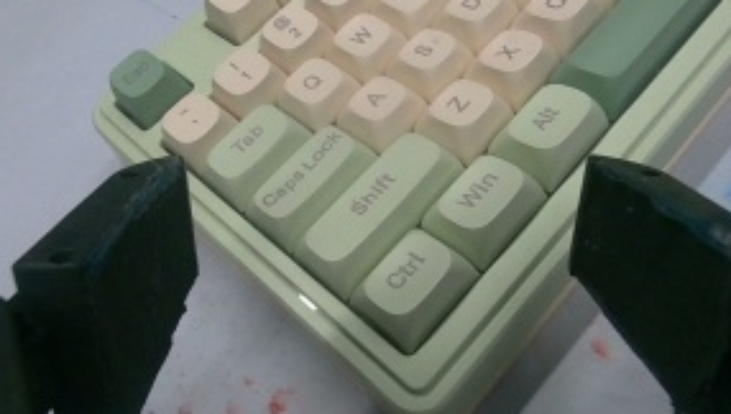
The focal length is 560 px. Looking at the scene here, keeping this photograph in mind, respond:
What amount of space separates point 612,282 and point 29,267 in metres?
0.093

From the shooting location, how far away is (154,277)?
0.290 feet

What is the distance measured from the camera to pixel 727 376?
0.078 metres

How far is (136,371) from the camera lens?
0.081 meters

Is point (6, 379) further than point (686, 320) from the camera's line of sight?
No

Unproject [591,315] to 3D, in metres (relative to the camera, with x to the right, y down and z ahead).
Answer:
(0.070, 0.034, 0.171)

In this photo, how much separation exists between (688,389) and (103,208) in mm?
93

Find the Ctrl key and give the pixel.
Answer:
(415,287)

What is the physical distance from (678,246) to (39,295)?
0.298 ft

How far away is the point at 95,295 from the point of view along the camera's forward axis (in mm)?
71

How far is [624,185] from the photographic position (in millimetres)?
97

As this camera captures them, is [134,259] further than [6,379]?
Yes

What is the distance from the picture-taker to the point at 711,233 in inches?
3.12

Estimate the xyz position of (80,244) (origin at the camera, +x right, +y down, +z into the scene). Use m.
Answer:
(-0.039, 0.005, 0.075)

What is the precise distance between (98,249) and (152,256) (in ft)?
0.049

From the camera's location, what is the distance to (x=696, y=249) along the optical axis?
8.1 centimetres

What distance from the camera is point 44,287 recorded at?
7.0 cm
